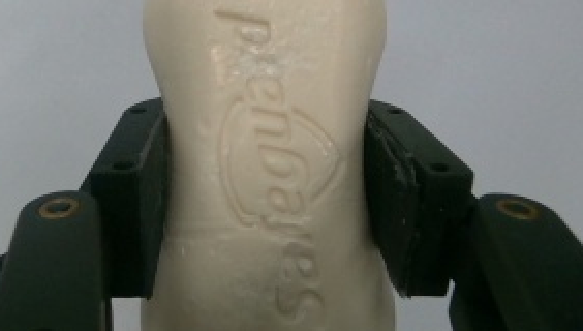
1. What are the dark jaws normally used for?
Gripping and holding objects
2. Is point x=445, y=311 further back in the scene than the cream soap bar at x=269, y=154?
yes
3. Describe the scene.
A cream-coloured bar with embossed lettering stands upright between two dark gripper jaws. The bar narrows around the middle, where the jaws are. The background is a plain, pale grey.
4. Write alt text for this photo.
A cream bar with raised lettering between the dark jaws of a gripper against a plain grey background.
